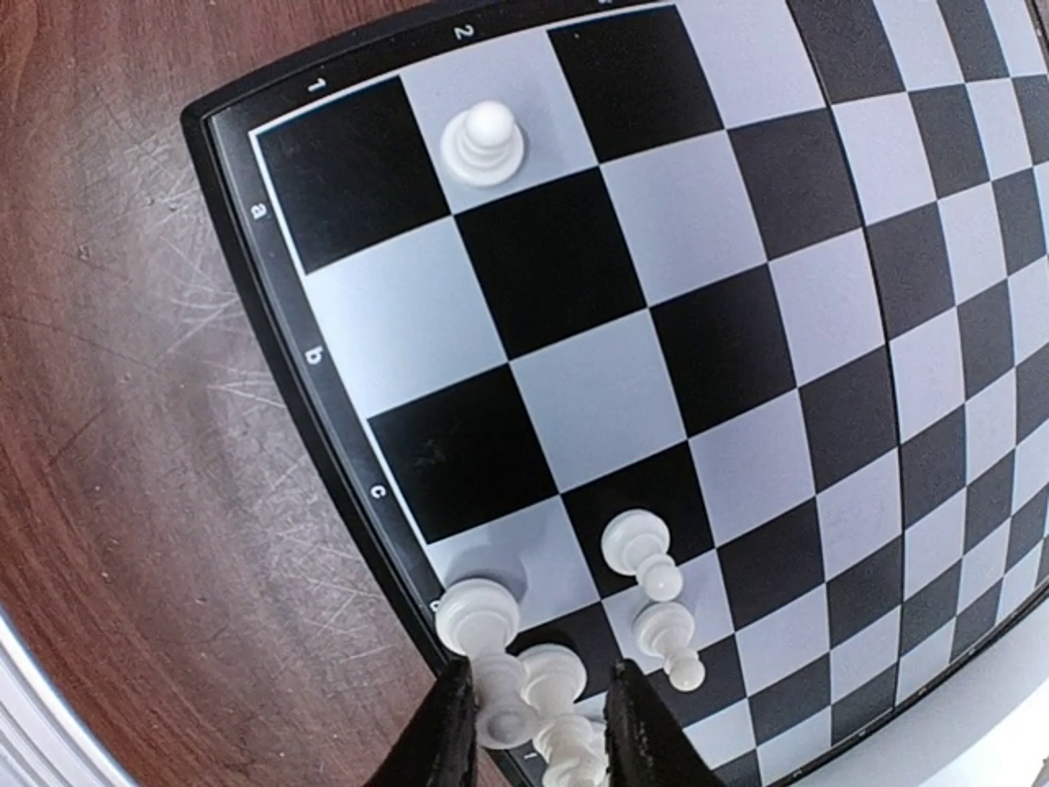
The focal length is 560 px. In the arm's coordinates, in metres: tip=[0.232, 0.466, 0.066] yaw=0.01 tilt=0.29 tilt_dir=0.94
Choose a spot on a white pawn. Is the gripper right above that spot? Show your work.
White pawn: at (635, 541)
Where the gripper would land: (525, 631)
Offset right in the image ≈ 0.025 m
Offset up in the image ≈ 0.016 m
Image right, in the arm's axes = (cos(yaw), sin(yaw)) = (cos(0.01), sin(0.01)) = (1.000, 0.010)
Image up, in the arm's axes = (-sin(yaw), cos(yaw)) = (-0.010, 1.000)
Move = offset right × image right + offset up × image up = 0.025 × (1.000, 0.010) + 0.016 × (-0.010, 1.000) = (0.025, 0.016) m
Target = tip + move = (0.232, 0.466) + (0.025, 0.016) = (0.257, 0.482) m
Distance to move = √(0.025² + 0.016²) = 0.030 m
Lined up (within 0.02 m)? 0.030 ≥ 0.02, so no
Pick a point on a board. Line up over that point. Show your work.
Board: at (744, 310)
Where the gripper would land: (525, 631)
Offset right in the image ≈ 0.053 m
Offset up in the image ≈ 0.065 m
Image right, in the arm's axes = (cos(yaw), sin(yaw)) = (cos(0.01), sin(0.01)) = (1.000, 0.010)
Image up, in the arm's axes = (-sin(yaw), cos(yaw)) = (-0.010, 1.000)
Move = offset right × image right + offset up × image up = 0.053 × (1.000, 0.010) + 0.065 × (-0.010, 1.000) = (0.052, 0.066) m
Target = tip + move = (0.232, 0.466) + (0.052, 0.066) = (0.284, 0.532) m
Distance to move = √(0.052² + 0.066²) = 0.084 m
Lined up before moving (within 0.02 m)? 0.084 ≥ 0.02, so no
